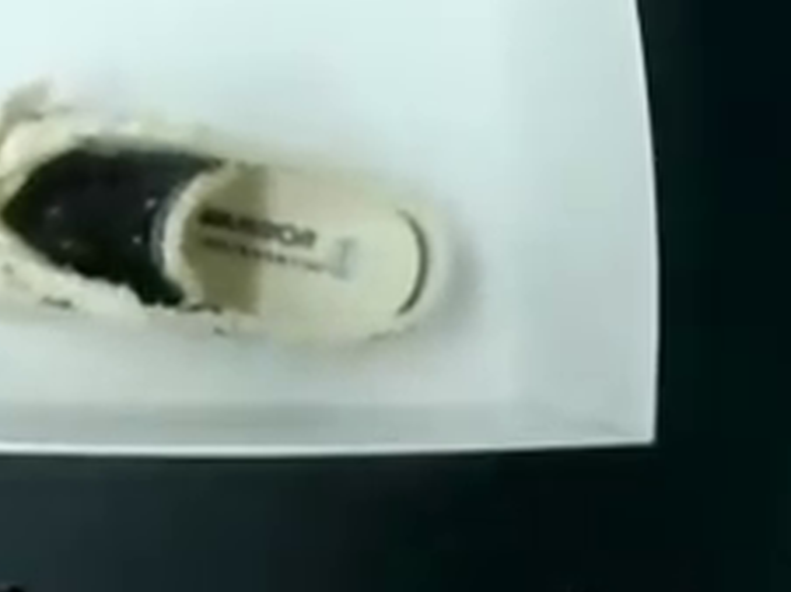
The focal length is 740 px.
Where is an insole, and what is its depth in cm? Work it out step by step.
Position in the image: (292, 246)
Edges: (288, 323), (327, 181)
Size in the image = √((327 − 288)² + (323 − 181)²) = 147 px
True size ≈ 6.3 cm
Depth = focal length × true size / size in the image = 740 × 6.3 / 147 = 31.7 cm
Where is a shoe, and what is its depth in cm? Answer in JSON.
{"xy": [12, 204], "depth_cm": 27.7}
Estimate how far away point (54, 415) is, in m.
0.310
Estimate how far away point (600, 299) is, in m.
0.243
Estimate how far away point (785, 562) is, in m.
0.354
